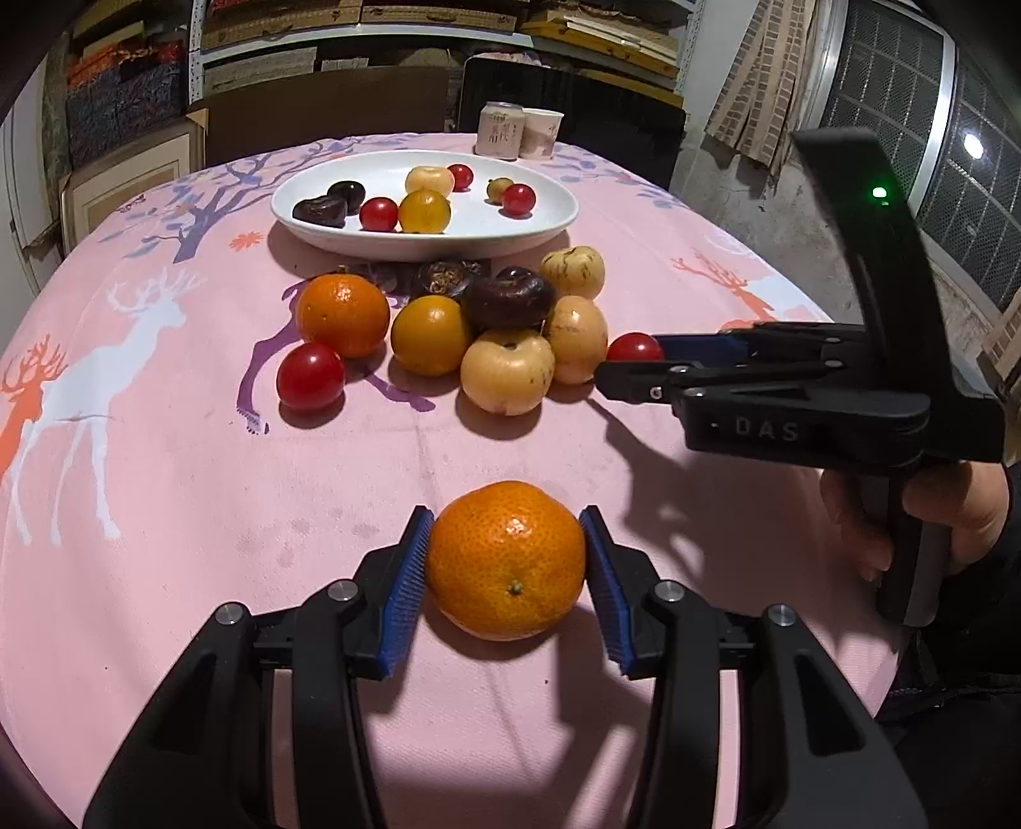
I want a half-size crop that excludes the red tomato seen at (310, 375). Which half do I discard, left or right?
left

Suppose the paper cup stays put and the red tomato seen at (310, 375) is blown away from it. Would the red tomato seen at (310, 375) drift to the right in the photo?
no

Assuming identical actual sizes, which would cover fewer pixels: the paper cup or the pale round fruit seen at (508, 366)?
the paper cup

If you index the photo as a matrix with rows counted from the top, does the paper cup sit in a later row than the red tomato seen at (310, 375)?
no

